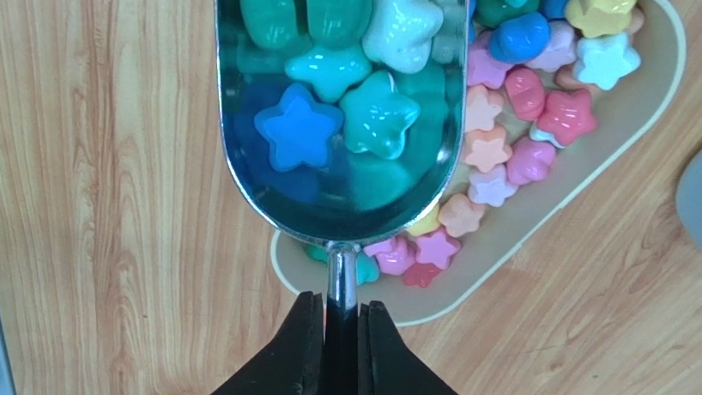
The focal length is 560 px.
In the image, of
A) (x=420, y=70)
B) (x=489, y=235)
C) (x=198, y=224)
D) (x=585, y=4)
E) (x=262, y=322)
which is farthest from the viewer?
(x=262, y=322)

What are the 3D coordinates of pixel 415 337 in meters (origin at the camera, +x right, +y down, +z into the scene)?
(0.043, 0.093, 0.362)

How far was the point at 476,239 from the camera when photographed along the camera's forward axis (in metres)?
0.284

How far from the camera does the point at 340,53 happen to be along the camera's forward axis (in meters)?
0.121

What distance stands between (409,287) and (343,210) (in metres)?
0.185

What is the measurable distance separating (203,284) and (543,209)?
0.641 ft

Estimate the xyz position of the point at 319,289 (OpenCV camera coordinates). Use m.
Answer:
(-0.016, 0.048, 0.282)

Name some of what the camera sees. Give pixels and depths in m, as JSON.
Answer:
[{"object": "tan tray", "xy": [656, 75], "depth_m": 0.215}, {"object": "metal scoop", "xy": [341, 75], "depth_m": 0.122}]

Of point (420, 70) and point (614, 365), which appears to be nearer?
point (420, 70)

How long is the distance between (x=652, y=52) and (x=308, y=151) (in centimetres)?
16.1

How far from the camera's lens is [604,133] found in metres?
0.235

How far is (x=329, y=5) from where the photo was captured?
0.381 feet

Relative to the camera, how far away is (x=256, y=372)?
0.088 m

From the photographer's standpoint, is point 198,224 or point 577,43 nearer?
point 577,43

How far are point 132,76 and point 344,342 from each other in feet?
0.613

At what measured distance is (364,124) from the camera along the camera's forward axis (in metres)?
0.123

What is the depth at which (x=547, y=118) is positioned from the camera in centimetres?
23.6

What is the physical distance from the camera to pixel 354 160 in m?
0.126
